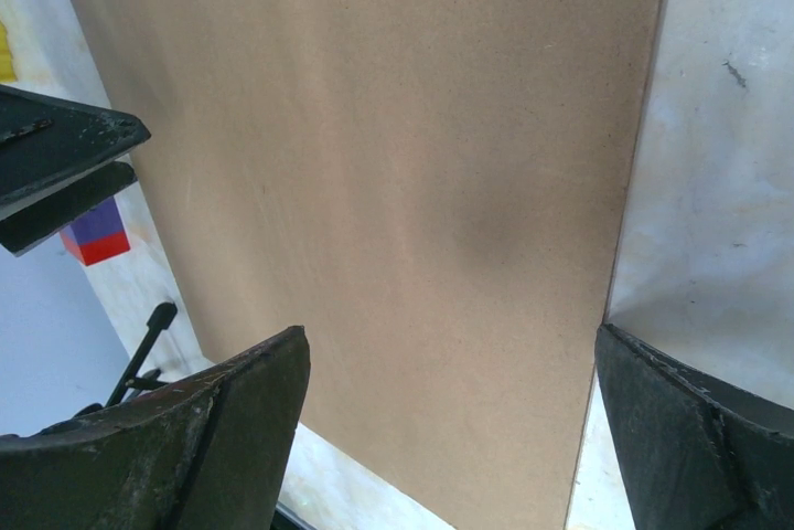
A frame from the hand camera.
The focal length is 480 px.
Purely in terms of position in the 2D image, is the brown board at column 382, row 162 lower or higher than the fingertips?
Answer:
higher
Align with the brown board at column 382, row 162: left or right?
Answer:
left
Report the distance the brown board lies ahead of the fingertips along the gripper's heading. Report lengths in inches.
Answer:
2.3 inches
